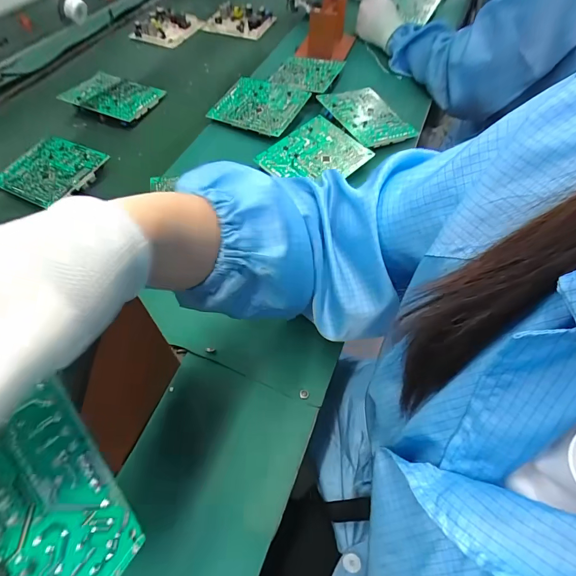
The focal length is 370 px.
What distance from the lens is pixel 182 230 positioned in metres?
0.20

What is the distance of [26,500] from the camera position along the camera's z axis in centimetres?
14.9

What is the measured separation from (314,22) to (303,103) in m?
0.20

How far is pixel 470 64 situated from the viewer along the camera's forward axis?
1.942 feet

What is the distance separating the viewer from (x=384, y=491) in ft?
0.85

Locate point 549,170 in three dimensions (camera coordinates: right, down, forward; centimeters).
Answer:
(13.9, -6.3, 19.5)

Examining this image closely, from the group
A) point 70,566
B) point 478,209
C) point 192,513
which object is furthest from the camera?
point 192,513

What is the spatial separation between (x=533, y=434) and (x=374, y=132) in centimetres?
50.9

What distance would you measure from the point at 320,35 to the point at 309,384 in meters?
0.67

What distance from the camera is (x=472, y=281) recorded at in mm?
210

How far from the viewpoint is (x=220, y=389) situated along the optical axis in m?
0.38

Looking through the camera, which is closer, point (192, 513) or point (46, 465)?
point (46, 465)

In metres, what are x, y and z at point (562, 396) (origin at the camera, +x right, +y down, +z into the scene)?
(0.129, 0.051, 0.172)

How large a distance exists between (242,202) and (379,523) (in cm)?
24.0

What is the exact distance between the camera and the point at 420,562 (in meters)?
0.23

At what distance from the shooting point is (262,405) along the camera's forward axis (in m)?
0.37

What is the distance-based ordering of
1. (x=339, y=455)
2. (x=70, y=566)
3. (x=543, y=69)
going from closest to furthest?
(x=70, y=566), (x=339, y=455), (x=543, y=69)

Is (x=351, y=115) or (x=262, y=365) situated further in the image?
(x=351, y=115)

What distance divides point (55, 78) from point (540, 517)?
1042 millimetres

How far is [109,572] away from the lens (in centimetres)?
16.8

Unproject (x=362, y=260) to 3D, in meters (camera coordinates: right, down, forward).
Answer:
(0.060, -0.023, 0.297)

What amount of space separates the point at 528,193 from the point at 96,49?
880mm

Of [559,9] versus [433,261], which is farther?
[559,9]
